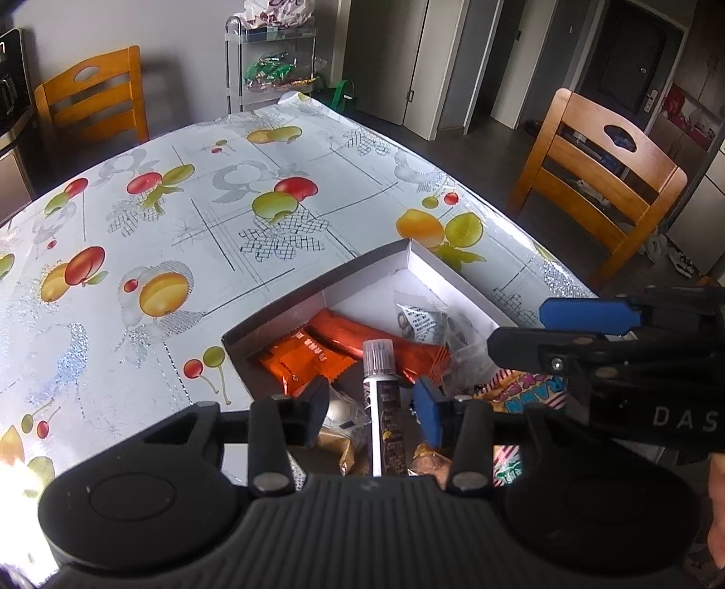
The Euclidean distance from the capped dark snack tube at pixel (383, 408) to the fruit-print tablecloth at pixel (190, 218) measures 0.3 meters.
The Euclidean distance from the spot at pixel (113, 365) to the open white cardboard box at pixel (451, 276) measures 0.3 meters.
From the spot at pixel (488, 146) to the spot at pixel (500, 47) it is 1.0 meters.
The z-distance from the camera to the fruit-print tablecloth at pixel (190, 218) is 0.3 meters.
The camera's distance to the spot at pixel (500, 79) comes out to 2.5 meters.
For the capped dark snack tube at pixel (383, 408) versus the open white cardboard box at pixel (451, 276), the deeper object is the open white cardboard box.
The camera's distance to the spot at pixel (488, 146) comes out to 2.3 meters.
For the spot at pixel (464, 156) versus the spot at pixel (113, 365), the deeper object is the spot at pixel (464, 156).
